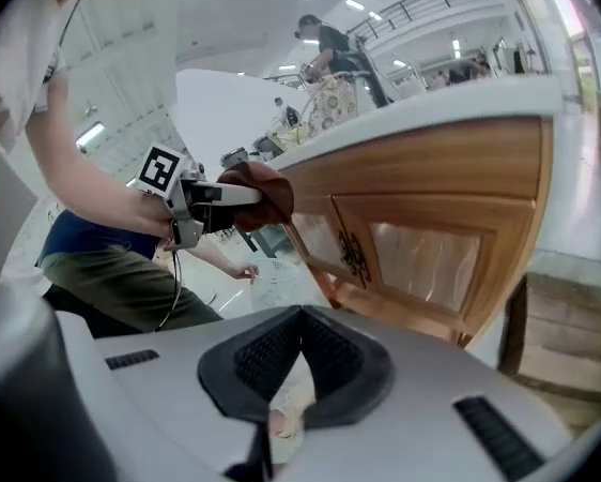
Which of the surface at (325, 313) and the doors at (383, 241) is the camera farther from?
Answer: doors at (383, 241)
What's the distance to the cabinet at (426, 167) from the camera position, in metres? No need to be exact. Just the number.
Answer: 0.14
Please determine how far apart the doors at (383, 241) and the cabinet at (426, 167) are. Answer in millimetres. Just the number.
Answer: 149
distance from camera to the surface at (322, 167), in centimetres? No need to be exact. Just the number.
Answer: 25
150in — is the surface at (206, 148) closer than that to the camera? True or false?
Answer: True
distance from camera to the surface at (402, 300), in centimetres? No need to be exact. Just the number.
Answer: 33
